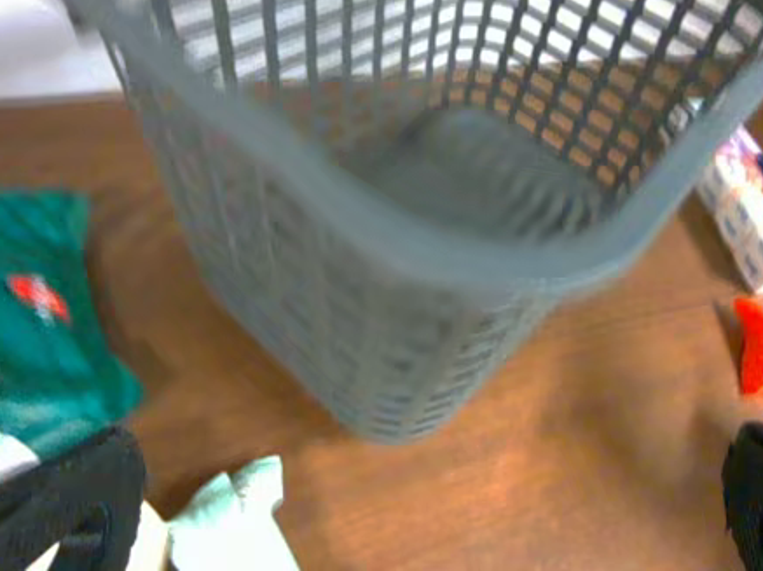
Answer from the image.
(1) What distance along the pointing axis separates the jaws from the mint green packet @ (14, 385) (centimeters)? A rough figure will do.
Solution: approximately 19 centimeters
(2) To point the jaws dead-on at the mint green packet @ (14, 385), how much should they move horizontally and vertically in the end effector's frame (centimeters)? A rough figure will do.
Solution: left by 25 centimeters and down by 14 centimeters
